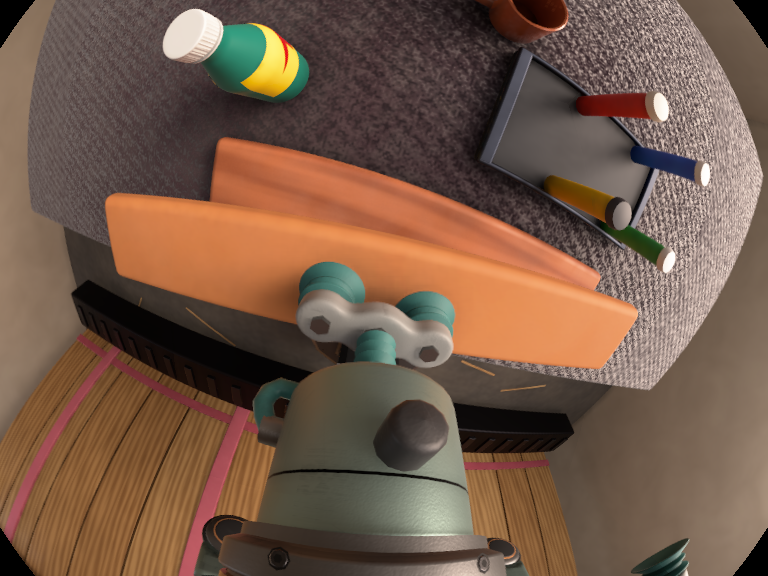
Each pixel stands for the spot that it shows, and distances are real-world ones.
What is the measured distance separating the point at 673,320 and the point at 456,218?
56.6 cm

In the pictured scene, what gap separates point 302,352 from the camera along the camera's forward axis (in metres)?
1.434

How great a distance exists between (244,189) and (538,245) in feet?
1.019

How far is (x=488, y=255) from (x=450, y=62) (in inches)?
7.80

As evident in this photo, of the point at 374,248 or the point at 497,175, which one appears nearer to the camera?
the point at 374,248

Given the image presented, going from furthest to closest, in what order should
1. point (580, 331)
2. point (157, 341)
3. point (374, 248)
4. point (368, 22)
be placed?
point (157, 341) > point (368, 22) > point (580, 331) > point (374, 248)

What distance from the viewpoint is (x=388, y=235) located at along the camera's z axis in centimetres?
12.3

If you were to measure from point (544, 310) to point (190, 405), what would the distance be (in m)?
1.825

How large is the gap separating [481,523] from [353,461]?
1.925 meters

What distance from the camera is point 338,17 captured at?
0.532 ft

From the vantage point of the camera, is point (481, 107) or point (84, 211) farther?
point (84, 211)

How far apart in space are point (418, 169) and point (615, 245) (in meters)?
0.285

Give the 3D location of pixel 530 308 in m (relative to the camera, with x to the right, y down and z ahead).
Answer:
(0.080, 0.011, 0.133)

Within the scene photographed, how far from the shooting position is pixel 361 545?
2.8cm

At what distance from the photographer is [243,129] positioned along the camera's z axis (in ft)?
0.716

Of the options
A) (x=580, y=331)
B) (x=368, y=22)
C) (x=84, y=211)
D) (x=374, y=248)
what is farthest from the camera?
(x=84, y=211)

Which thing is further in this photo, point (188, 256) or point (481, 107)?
point (481, 107)

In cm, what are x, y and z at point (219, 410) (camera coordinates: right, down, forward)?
(-99.9, 74.4, 133.2)

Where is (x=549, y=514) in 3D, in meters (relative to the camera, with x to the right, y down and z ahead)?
(1.215, 1.662, 1.240)

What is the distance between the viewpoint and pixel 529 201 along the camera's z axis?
25.3cm

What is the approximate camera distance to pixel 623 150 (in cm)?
19.9

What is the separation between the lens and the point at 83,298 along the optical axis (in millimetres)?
1026

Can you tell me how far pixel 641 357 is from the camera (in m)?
0.387
